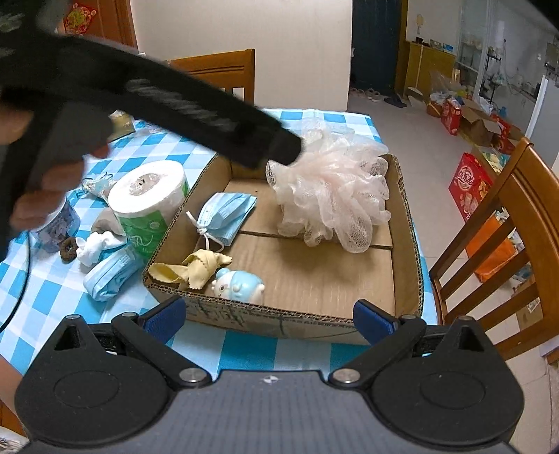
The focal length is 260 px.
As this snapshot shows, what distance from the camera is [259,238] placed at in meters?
0.325

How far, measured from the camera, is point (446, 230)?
1.329 m

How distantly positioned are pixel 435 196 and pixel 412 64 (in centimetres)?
240.4

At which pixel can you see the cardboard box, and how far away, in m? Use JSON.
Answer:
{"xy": [405, 224], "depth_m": 0.256}

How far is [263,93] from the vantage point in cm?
194.5

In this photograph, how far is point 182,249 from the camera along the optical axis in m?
0.285

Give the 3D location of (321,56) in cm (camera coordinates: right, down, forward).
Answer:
(40.1, -143.2, 163.5)

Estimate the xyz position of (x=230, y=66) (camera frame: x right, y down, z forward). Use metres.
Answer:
(-0.151, -0.661, 0.823)

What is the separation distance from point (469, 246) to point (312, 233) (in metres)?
1.459

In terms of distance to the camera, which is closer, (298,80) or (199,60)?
(199,60)

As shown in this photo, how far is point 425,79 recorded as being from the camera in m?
2.577

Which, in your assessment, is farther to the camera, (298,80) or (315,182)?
(298,80)

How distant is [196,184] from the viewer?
0.305m

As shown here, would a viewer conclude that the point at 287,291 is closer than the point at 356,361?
No

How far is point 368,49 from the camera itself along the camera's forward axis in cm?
277.7

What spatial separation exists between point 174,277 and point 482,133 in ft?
10.696

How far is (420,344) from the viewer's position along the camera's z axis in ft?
0.259

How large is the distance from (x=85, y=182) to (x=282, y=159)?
1.810 ft
